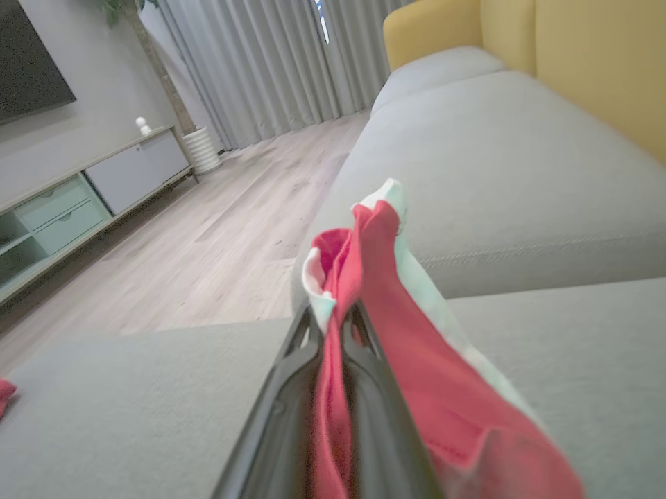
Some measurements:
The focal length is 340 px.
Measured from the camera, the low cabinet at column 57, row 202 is 1.86 meters away.
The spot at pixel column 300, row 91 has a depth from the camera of 3.46 meters.
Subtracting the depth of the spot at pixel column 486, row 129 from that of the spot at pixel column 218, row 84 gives 2.87 meters.
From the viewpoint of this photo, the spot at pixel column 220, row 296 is 1.23 meters away.
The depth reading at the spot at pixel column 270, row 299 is 1.11 meters.
